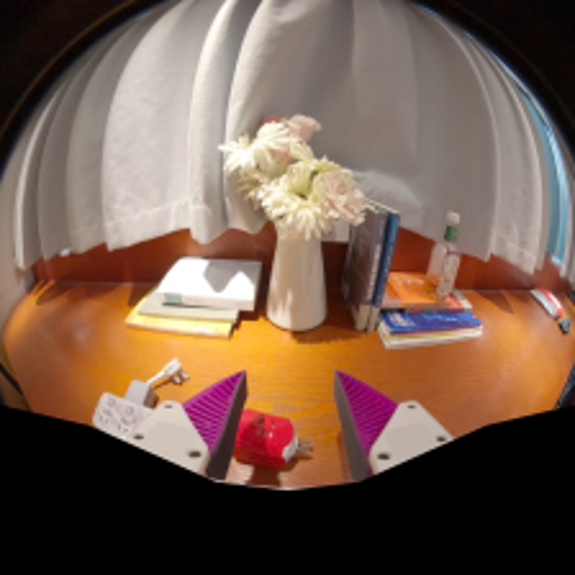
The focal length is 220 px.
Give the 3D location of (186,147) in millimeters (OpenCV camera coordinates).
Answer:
(-241, -329, 414)

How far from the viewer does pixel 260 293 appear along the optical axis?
0.553 m

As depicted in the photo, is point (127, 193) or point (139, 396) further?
point (127, 193)

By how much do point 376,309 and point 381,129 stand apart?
40.7 centimetres

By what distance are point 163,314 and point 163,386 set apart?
182 mm

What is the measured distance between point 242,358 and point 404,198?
0.502 metres

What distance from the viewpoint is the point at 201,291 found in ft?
1.467

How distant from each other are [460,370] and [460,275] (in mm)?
384

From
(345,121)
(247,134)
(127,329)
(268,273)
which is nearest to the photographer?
(247,134)

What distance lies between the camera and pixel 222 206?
0.389m

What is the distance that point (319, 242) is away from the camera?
15.94 inches

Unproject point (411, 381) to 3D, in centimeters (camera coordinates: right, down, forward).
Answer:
(21.2, 16.1, 31.7)

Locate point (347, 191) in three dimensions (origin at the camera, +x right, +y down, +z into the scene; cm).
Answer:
(8.4, -13.4, 28.8)

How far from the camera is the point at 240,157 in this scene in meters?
0.279

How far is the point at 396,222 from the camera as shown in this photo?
0.324 m

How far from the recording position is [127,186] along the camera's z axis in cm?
35.0

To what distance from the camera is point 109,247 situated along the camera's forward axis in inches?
15.08

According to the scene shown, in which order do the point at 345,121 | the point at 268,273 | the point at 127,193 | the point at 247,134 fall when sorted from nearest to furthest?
the point at 247,134 → the point at 127,193 → the point at 345,121 → the point at 268,273

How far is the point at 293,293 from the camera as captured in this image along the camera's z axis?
0.414 meters

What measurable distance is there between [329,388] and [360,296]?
18.9 centimetres

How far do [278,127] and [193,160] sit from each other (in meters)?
0.151

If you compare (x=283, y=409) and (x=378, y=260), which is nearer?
(x=283, y=409)

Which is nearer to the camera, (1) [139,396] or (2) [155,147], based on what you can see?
(1) [139,396]
